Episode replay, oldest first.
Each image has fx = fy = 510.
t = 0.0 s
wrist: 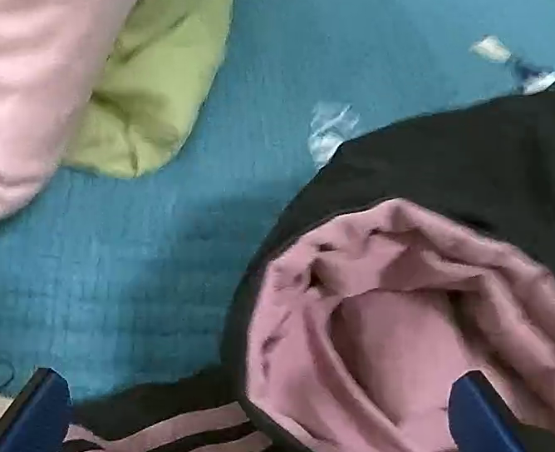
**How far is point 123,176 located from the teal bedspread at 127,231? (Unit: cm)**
3.6cm

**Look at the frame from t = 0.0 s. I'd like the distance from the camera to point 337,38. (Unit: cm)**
38.6cm

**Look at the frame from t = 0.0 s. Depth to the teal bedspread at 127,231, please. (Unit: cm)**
26.2cm

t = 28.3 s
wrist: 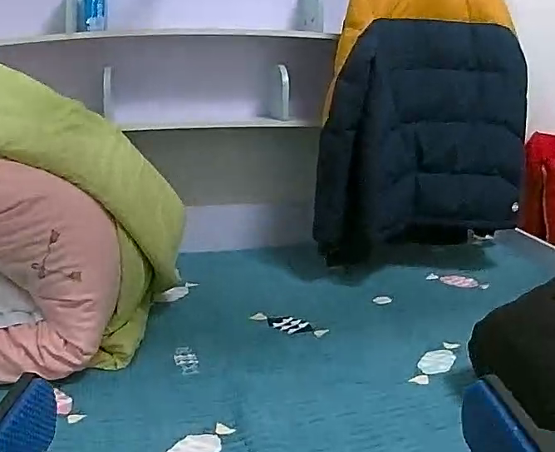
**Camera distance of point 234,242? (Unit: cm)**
149.7cm

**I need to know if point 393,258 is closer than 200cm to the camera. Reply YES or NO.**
YES

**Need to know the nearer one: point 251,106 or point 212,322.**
point 212,322

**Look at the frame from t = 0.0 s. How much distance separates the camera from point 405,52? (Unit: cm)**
39.6cm

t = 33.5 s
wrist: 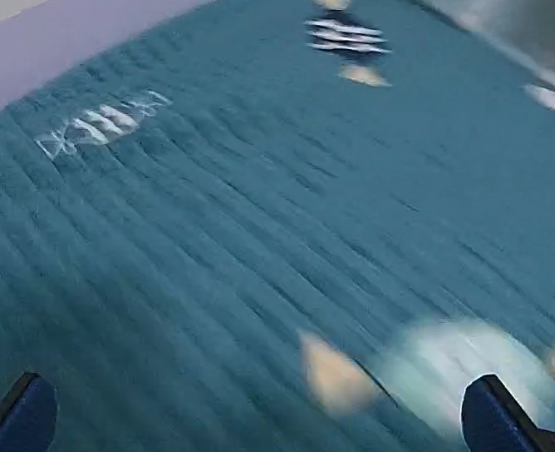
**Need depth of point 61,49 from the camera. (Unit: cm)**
32.7cm

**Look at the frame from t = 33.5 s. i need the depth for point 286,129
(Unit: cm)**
34.3cm

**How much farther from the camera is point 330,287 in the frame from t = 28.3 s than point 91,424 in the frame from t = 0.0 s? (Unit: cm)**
108.7cm

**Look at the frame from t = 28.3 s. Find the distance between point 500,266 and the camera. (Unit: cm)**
140.2cm

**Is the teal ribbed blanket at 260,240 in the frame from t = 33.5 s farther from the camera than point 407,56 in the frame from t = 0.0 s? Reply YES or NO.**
NO

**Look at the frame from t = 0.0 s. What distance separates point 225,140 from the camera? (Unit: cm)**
30.9cm

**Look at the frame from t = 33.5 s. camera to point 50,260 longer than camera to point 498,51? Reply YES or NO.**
NO

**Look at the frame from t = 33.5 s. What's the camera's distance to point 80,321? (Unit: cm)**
23.3cm

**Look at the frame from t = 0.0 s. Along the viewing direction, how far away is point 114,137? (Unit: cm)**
27.2cm

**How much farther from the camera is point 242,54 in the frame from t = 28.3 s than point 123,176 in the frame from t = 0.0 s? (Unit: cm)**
103.1cm

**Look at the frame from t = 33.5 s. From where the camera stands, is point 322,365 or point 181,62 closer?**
point 322,365

